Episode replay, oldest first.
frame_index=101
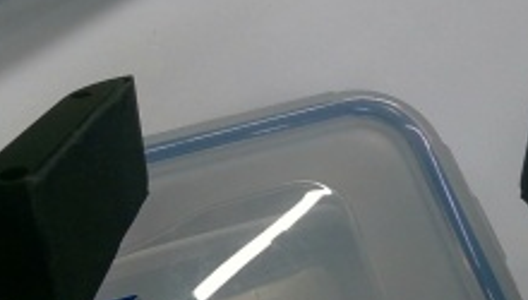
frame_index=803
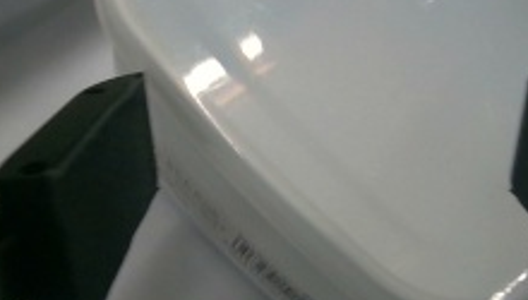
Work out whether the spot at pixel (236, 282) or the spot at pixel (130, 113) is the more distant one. the spot at pixel (236, 282)
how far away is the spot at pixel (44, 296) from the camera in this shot approximately 0.083m
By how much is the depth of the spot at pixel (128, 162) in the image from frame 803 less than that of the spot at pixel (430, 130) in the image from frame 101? 0.104m
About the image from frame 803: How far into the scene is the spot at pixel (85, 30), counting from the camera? approximately 0.172m
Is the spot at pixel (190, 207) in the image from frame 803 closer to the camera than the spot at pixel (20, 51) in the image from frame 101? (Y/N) Y
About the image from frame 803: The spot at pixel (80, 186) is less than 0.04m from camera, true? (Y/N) N
